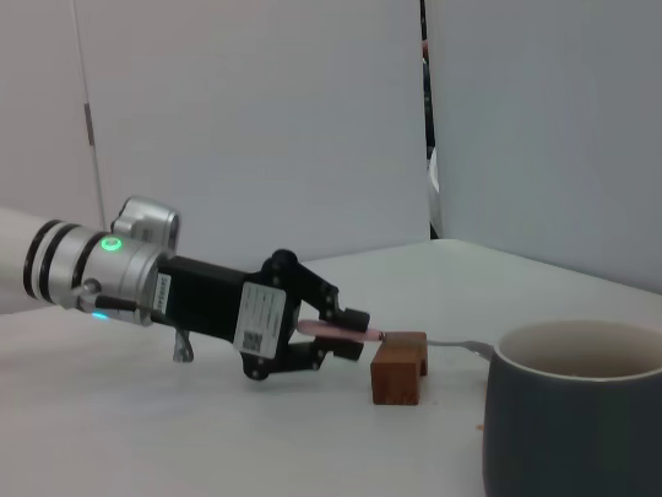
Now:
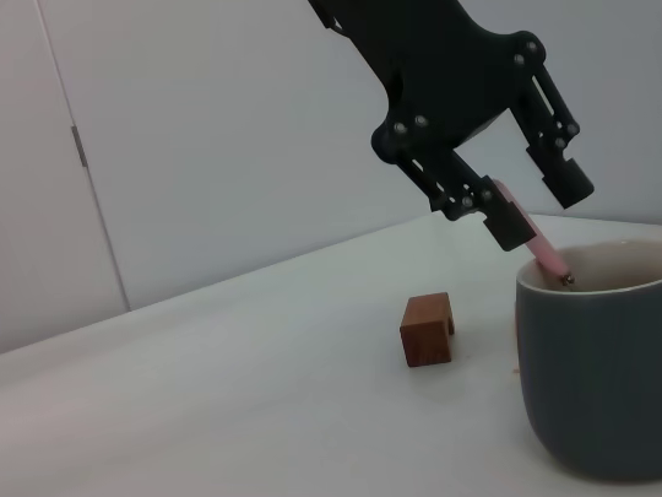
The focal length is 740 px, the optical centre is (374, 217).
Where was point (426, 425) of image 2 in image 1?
[380, 471]
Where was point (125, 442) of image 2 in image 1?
[77, 435]
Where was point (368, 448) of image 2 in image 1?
[317, 486]
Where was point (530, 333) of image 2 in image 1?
[495, 403]
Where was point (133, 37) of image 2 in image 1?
[158, 21]
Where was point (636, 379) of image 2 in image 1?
[595, 472]
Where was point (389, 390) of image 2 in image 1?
[350, 426]
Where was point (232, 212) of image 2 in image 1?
[230, 209]
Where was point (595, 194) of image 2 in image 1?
[594, 250]
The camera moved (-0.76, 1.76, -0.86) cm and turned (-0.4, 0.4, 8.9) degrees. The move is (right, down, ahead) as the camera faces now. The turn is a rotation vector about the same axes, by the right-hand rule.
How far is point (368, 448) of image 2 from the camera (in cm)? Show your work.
Match in image 1: (317, 486)
Lens distortion: small
With the camera's turn undone = (317, 486) rotated by (0.4, -0.4, -8.9) degrees = (354, 486)
Shift in y = 486 − 448 = 38 px
Pixels from centre = 486 − 217 = 269 px
Depth = (focal length × move down − pixels from centre × move ahead) / shift = (740 × 1.76 − 269 × (-0.86)) / 38 = (1302.4 − (-231.34)) / 38 = 1533.74 / 38 = 40.4 cm
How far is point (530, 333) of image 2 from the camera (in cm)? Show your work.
Match in image 1: (495, 403)
Lens distortion: small
With the camera's turn undone = (495, 403) rotated by (0.4, -0.4, -8.9) degrees = (516, 377)
Shift in y = 377 − 333 = 44 px
Pixels from centre = 377 − 217 = 160 px
Depth = (focal length × move down − pixels from centre × move ahead) / shift = (740 × 1.76 − 160 × (-0.86)) / 44 = (1302.4 − (-137.6)) / 44 = 1440 / 44 = 32.7 cm
